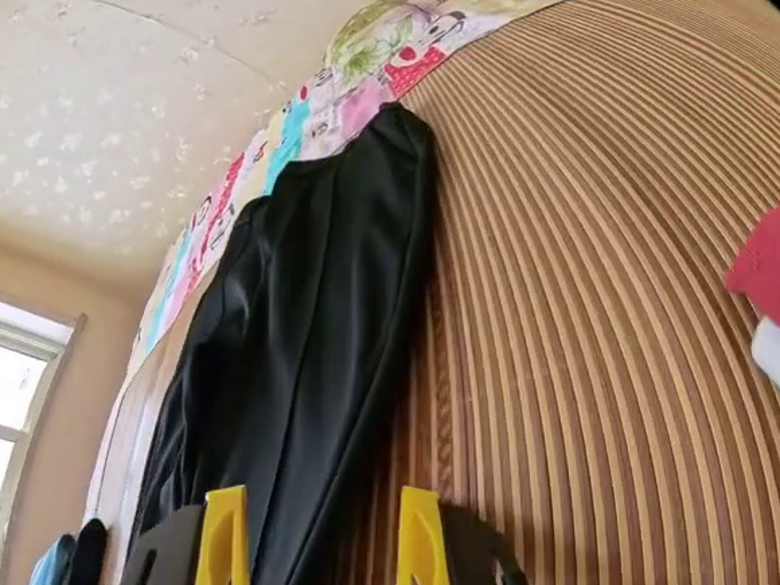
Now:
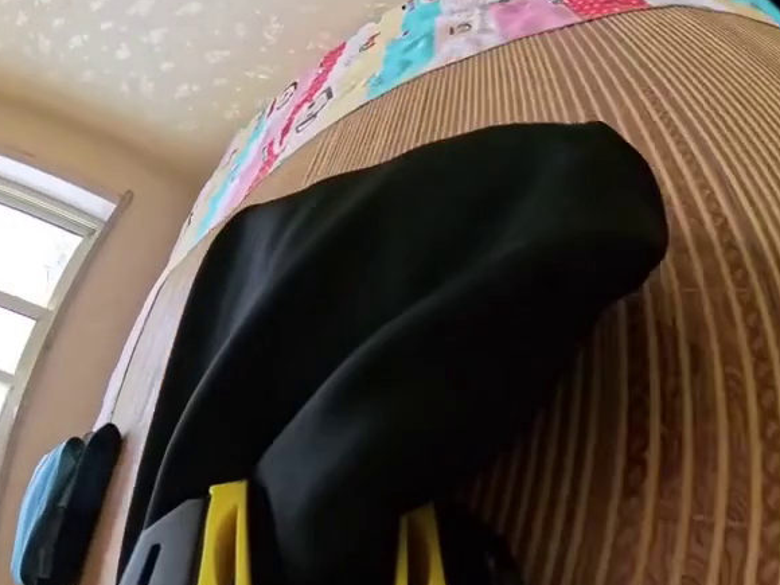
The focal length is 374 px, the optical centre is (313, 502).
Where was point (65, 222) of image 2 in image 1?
[29, 349]
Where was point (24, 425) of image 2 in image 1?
[15, 540]
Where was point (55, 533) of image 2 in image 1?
out of view
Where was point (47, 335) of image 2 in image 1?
[26, 455]
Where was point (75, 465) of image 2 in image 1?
[70, 558]
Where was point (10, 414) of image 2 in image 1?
[0, 532]
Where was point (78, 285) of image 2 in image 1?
[49, 407]
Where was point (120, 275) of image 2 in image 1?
[85, 392]
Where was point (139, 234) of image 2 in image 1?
[96, 354]
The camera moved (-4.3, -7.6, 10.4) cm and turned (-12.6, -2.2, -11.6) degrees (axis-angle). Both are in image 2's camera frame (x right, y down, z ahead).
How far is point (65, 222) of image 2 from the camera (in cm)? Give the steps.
Same point in image 1: (29, 349)
Lens distortion: too large to triangulate
Estimated depth ≈ 127.6 cm
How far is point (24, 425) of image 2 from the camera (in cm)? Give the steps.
Same point in image 1: (15, 540)
Lens distortion: too large to triangulate
Estimated depth ≈ 130.1 cm
